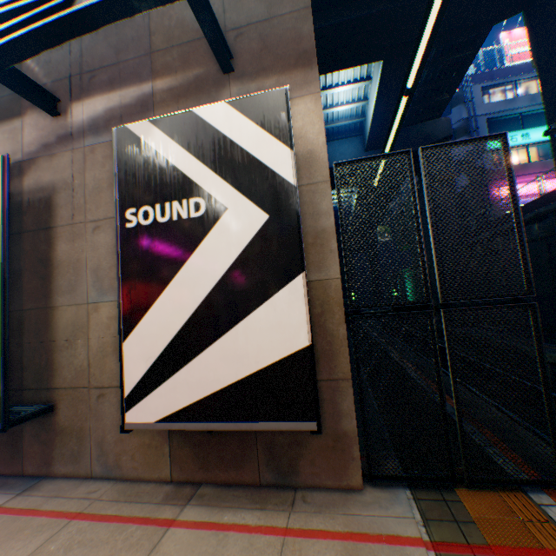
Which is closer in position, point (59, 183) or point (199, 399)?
point (199, 399)

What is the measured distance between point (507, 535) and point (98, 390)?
6011 mm

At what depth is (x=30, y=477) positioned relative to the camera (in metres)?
4.97

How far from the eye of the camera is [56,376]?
16.7 feet

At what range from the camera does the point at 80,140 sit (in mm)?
5383

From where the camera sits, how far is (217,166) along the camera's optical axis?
12.4ft

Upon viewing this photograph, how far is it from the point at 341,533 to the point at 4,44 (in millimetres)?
7588

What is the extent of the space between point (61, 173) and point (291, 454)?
6563mm

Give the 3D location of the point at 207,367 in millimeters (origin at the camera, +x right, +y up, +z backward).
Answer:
(-918, -1155, -3605)

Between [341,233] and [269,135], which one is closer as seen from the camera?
[269,135]

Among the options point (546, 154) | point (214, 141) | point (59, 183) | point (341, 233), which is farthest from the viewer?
point (546, 154)

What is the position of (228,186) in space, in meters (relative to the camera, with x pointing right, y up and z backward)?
(-0.66, 1.23, -3.73)

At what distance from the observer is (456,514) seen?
337 cm

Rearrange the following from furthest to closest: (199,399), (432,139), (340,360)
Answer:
(432,139) > (340,360) > (199,399)

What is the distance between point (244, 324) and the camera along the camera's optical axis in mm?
3547

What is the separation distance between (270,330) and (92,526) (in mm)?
3511

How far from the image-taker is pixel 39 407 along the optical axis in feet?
16.1

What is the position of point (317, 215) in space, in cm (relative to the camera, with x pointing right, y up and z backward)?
(62, 98, -433)

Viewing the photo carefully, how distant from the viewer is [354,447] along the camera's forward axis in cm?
398

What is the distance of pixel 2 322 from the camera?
435 centimetres

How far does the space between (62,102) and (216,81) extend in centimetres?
330

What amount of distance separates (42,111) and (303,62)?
5315 millimetres
